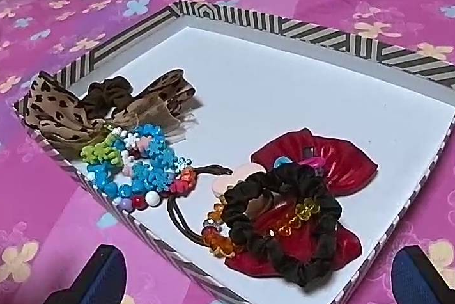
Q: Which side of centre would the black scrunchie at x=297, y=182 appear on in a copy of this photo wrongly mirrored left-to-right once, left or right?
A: Left.
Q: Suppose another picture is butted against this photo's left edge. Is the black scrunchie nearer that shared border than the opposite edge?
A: No.
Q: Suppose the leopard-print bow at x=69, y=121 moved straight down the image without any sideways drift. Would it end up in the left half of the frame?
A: Yes.
